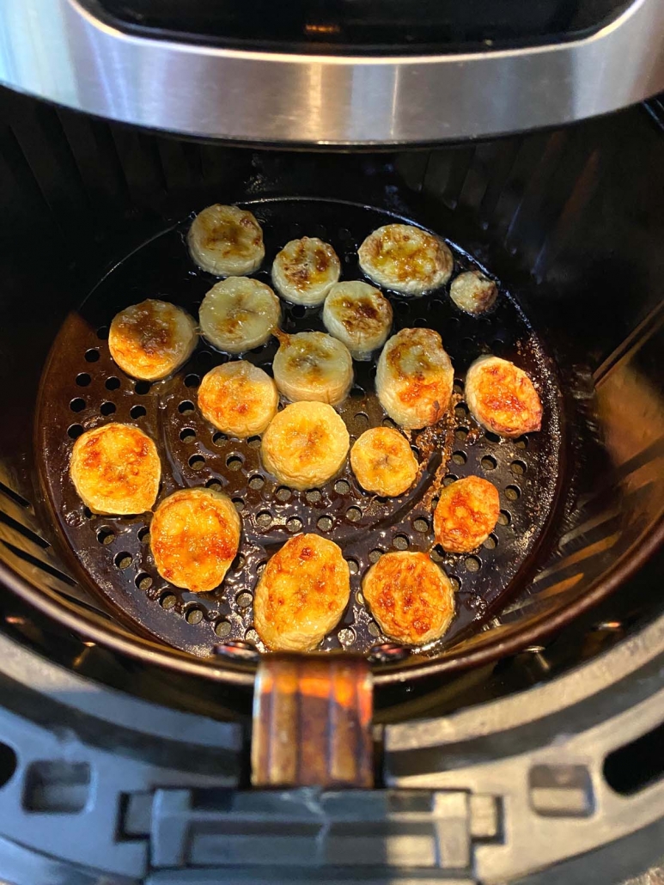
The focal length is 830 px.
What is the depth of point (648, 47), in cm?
18.5
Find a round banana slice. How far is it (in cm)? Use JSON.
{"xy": [301, 594], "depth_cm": 26.9}
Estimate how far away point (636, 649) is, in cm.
20.6
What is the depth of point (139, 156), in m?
0.31
